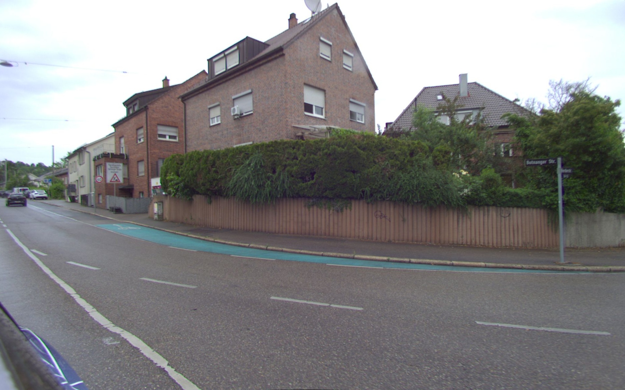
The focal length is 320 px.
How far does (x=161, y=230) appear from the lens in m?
16.4

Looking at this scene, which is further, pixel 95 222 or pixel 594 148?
pixel 95 222

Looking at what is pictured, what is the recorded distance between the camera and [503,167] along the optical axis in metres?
21.1

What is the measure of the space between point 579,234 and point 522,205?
2869 mm

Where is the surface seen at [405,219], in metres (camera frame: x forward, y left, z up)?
(12.89, -3.90, -0.98)

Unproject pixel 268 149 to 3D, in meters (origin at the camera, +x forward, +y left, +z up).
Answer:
(13.83, 1.65, 1.86)

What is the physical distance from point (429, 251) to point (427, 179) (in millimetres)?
2798

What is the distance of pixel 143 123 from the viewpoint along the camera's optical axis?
28137 millimetres

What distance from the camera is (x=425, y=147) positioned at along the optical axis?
12.7 metres

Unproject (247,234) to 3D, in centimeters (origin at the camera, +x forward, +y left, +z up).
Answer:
(1440, 265, -175)

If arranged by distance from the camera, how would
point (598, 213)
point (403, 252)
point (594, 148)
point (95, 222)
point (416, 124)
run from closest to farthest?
point (403, 252) → point (594, 148) → point (598, 213) → point (95, 222) → point (416, 124)

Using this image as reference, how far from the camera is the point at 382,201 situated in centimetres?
1299

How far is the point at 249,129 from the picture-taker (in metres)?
18.4

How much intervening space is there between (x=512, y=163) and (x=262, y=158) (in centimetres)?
1709

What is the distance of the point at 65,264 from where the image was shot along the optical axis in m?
7.81

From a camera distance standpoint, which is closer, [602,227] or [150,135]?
[602,227]

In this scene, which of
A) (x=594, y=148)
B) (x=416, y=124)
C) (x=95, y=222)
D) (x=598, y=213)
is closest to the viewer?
(x=594, y=148)

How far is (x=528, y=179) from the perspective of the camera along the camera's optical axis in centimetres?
2236

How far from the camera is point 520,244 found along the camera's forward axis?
42.1 feet

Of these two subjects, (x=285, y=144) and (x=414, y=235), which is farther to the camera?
(x=285, y=144)

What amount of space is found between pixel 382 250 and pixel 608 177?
9.92 meters

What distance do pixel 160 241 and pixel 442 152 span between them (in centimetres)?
1165

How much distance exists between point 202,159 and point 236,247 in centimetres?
597
